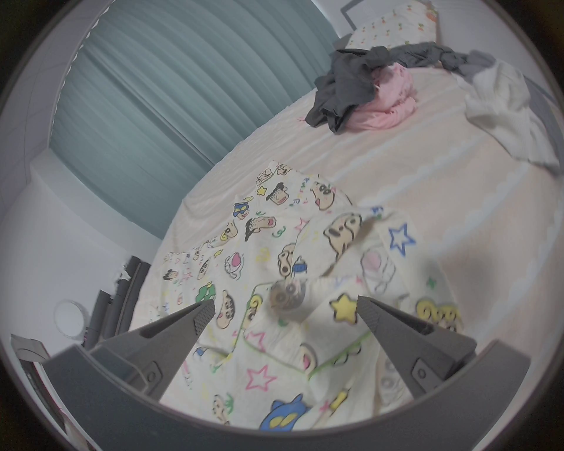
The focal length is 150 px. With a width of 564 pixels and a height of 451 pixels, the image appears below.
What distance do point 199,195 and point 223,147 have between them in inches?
30.75

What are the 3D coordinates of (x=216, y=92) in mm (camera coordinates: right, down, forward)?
(-557, -1132, 960)

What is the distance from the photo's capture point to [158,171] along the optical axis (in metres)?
1.339

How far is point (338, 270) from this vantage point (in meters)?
0.137

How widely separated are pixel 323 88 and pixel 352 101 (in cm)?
17.9

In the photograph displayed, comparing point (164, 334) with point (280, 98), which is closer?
point (164, 334)

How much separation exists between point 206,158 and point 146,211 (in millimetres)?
1225

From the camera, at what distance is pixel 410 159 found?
0.150m

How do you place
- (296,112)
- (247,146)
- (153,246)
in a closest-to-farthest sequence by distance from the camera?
1. (296,112)
2. (247,146)
3. (153,246)

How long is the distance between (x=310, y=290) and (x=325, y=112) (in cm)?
35.4

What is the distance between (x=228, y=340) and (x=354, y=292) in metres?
0.166

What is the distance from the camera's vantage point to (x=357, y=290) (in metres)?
0.099

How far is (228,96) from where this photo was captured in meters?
1.010

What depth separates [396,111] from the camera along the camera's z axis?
7.28 inches

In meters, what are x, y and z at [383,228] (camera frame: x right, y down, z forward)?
(0.096, 0.003, 0.127)

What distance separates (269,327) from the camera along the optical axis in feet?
0.358

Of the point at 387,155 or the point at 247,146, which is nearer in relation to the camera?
the point at 387,155

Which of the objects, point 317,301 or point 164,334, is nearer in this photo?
point 164,334

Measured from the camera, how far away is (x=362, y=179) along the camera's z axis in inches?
7.08

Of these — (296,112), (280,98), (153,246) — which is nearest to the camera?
(296,112)

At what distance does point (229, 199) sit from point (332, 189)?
0.336m

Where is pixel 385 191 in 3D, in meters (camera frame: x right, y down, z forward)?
(0.116, -0.038, 0.149)

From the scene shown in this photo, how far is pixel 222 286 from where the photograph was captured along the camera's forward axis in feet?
0.697
